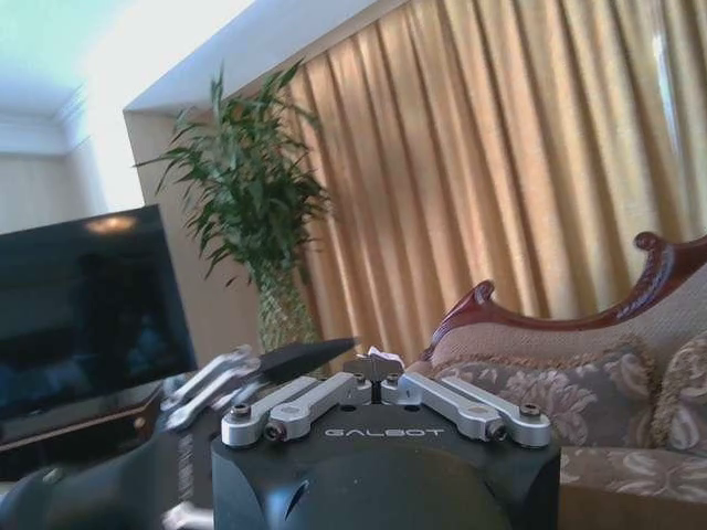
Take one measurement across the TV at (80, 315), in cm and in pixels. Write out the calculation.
Physical span ~ 89.9 cm
Opposite edges: (60, 224), (98, 395)
Span in the image = sqrt((98 - 60)**2 + (395 - 224)**2) = 175 px
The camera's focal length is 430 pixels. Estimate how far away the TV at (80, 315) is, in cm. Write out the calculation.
Depth = focal length * physical span / span in the image = 430 * 89.9 / 175 = 220.9 cm
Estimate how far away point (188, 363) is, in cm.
232.2
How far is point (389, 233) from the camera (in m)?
2.502
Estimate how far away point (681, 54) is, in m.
1.653
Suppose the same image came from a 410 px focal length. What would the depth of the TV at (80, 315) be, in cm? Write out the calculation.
Depth = focal length * physical span / span in the image = 410 * 89.9 / 175 = 210.6 cm
